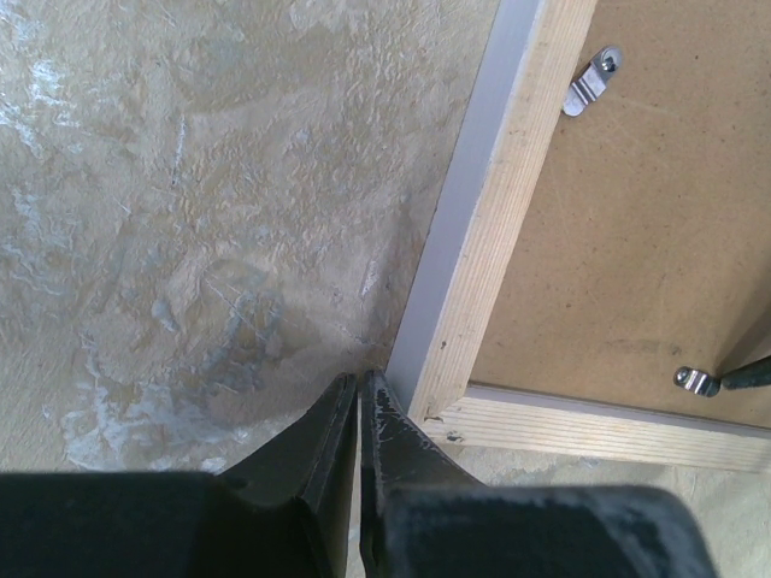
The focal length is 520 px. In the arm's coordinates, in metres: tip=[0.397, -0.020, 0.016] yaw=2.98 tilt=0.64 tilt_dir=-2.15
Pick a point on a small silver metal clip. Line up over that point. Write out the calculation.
Small silver metal clip: pixel (588, 87)
Spot straight below the gripper: (358, 376)
Offset right in the image: about 0.061 m
Offset up in the image: about 0.081 m
Image right, in the arm's axes = (cos(yaw), sin(yaw)) = (cos(2.98), sin(2.98)) = (-0.987, 0.161)
Image up, in the arm's axes = (-sin(yaw), cos(yaw)) = (-0.161, -0.987)
Move = offset right * image right + offset up * image up = 0.061 * (-0.987, 0.161) + 0.081 * (-0.161, -0.987) = (-0.073, -0.070) m
Target = tip + move = (0.397, -0.020) + (-0.073, -0.070) = (0.324, -0.090) m
Distance to move = sqrt((-0.073)^2 + (-0.070)^2) = 0.101 m
Already lined up (within 0.02 m)? 0.101 >= 0.02, so no
